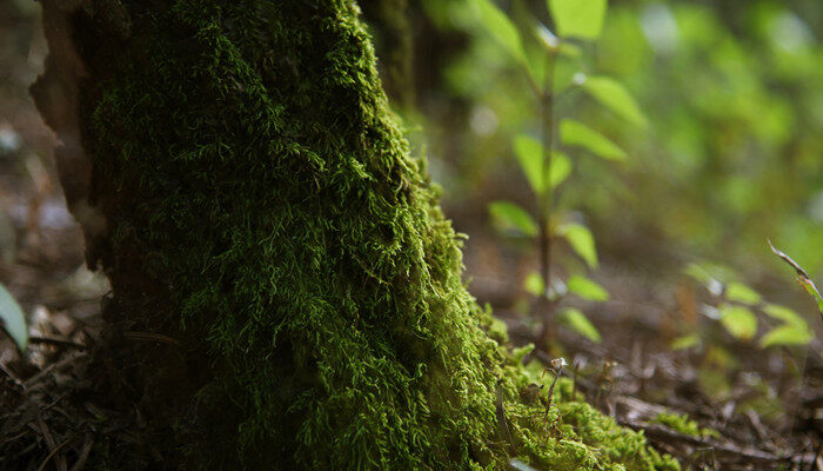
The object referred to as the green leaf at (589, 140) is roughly 4.8 centimetres long.
